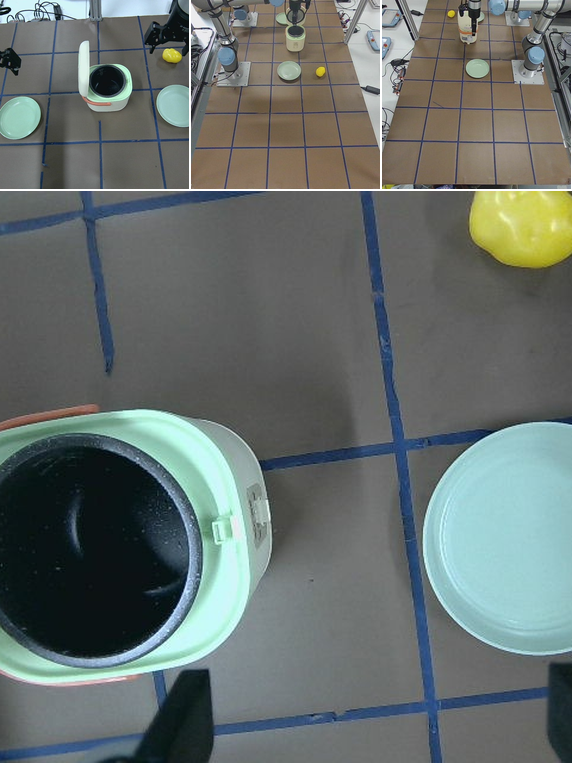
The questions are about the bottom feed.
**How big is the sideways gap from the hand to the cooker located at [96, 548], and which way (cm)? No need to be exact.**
Approximately 20 cm left.

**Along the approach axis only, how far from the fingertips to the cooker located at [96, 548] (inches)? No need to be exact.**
The cooker located at [96, 548]: 11 in.

